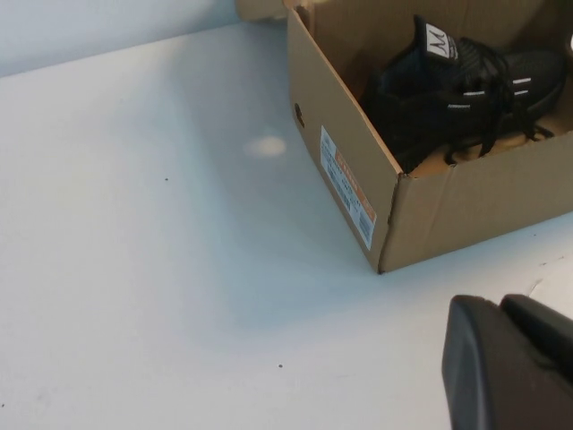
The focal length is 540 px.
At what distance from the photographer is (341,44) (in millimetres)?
519

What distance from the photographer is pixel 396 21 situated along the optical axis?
0.521m

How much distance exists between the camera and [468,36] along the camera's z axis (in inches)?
22.26

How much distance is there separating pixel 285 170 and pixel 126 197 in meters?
0.155

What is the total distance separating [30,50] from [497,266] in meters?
0.558

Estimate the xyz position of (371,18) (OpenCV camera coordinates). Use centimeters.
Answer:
(8.2, -19.4, 50.9)

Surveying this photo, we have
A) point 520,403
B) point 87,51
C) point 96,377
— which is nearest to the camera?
point 520,403

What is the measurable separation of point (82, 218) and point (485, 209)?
1.162 ft

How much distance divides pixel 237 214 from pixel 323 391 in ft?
0.603

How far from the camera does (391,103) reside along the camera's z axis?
18.43 inches

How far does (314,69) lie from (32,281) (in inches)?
11.81

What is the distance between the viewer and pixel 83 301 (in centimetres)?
45.5

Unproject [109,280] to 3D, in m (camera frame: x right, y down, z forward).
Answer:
(-0.148, 0.046, 0.467)

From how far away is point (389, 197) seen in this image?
0.382 metres

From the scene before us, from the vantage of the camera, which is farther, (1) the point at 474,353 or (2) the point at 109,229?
(2) the point at 109,229

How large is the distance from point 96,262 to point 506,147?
0.405 metres

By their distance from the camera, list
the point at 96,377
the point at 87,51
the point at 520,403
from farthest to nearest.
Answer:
the point at 87,51 > the point at 96,377 > the point at 520,403

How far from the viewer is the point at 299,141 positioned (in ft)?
1.845

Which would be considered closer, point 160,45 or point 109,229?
point 109,229

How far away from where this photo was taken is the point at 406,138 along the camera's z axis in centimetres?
48.6

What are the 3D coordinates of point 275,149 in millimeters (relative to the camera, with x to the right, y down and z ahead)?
(-8, -80, 557)

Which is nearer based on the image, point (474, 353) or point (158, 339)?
point (474, 353)

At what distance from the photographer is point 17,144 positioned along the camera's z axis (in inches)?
22.43
